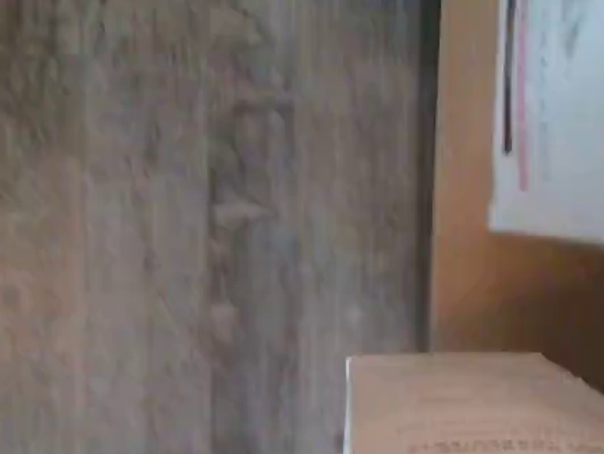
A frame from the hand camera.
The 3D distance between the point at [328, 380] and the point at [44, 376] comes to 5.0 inches.
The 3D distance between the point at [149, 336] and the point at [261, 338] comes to 2.0 inches.
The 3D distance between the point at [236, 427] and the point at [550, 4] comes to 9.5 inches.
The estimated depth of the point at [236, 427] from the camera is 15.2 inches.
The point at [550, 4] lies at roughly 8.7 inches from the camera.
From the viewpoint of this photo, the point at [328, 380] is 15.2 inches away.
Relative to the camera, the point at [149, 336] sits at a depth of 15.2 inches.
